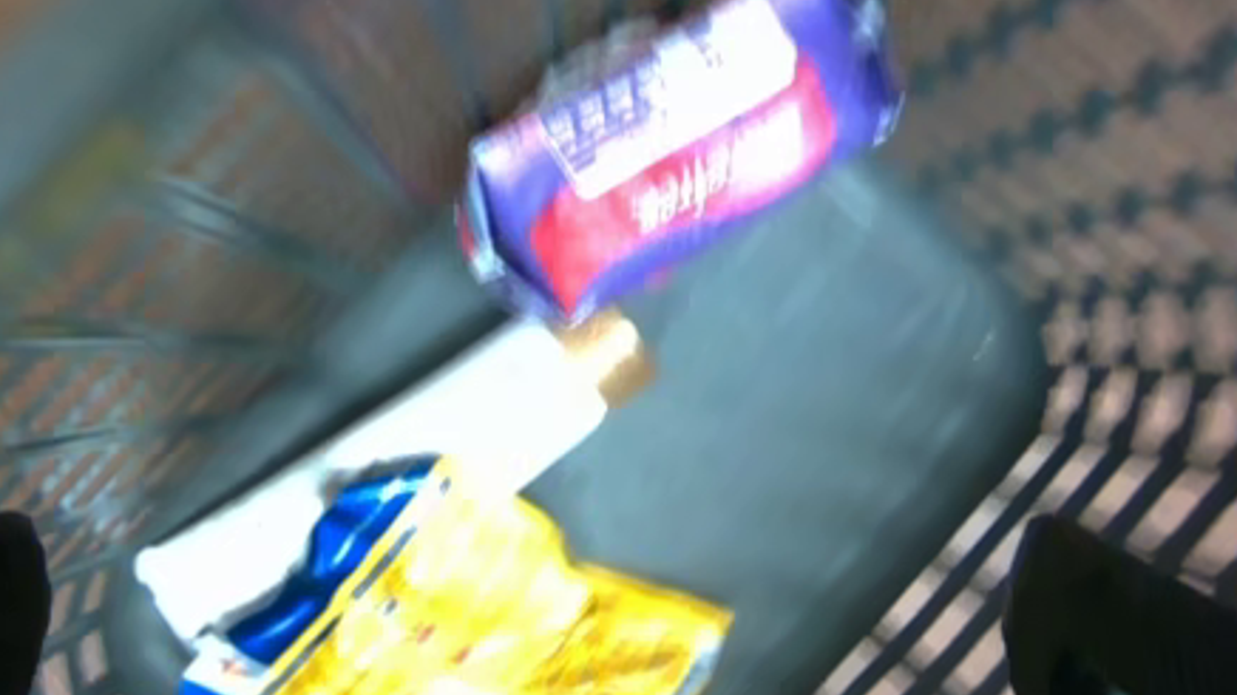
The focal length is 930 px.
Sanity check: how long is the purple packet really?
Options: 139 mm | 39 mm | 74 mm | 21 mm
139 mm
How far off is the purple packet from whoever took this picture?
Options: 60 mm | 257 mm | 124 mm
257 mm
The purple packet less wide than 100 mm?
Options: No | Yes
Yes
